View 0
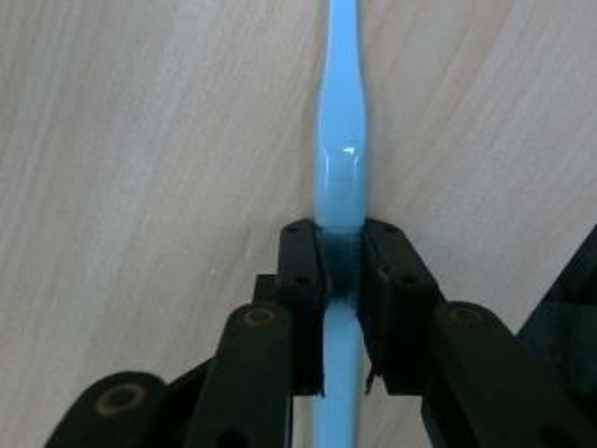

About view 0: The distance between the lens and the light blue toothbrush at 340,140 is 8.1 centimeters.
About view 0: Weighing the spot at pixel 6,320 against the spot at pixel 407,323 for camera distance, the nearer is the spot at pixel 407,323.
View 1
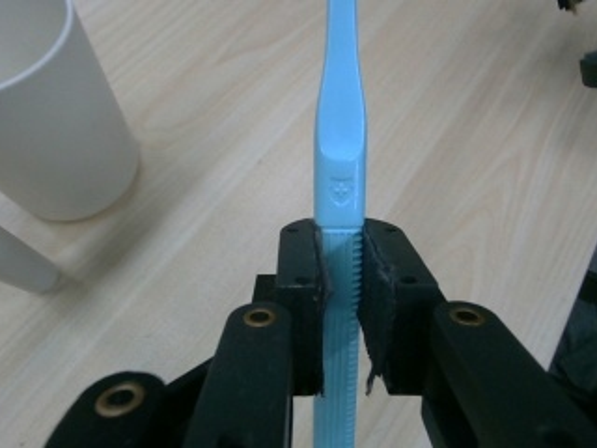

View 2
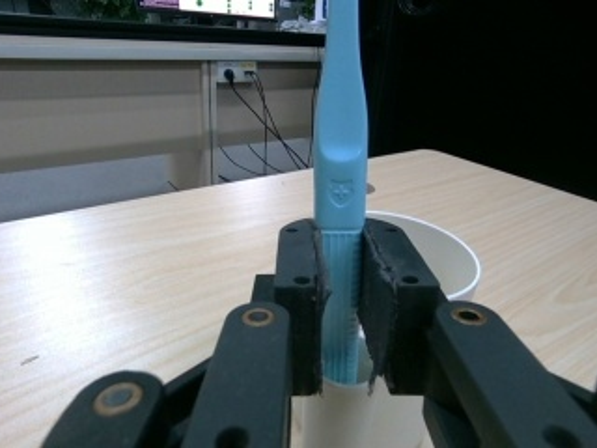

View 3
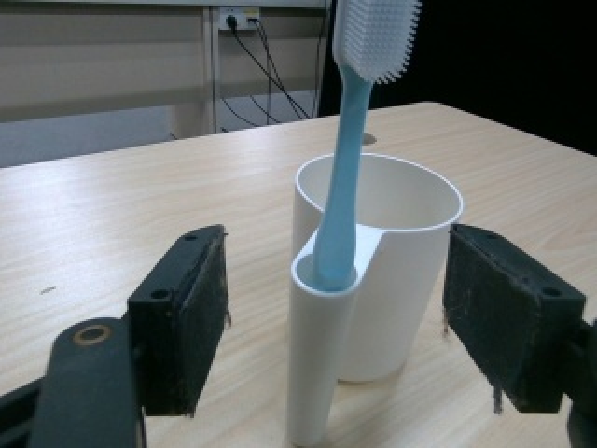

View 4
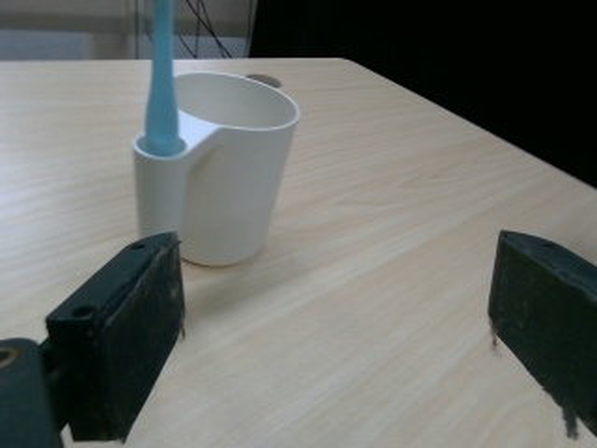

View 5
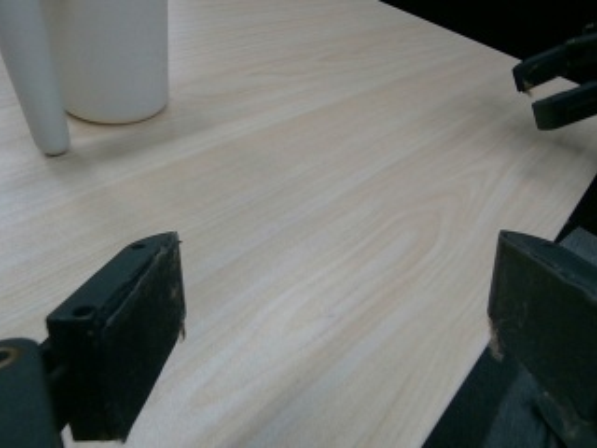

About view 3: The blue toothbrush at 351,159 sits 9.9 centimeters from the camera.
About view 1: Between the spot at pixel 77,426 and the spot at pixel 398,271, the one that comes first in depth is the spot at pixel 77,426.
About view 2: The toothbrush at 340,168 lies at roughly 9.0 centimeters from the camera.
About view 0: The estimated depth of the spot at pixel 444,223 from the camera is 10.5 centimeters.
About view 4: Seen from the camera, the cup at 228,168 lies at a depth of 20.5 centimeters.
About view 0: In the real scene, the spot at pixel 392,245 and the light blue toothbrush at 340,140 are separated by 2.4 centimeters, point to point.
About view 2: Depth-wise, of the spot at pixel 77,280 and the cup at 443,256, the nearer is the cup at 443,256.
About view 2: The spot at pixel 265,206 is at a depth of 43.5 centimeters.
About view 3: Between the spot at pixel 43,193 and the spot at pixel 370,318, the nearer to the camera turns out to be the spot at pixel 370,318.
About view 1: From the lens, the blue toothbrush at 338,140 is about 8.7 centimeters away.
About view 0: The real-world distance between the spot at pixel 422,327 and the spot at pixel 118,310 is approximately 8.7 centimeters.
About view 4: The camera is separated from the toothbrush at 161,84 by 14.2 centimeters.
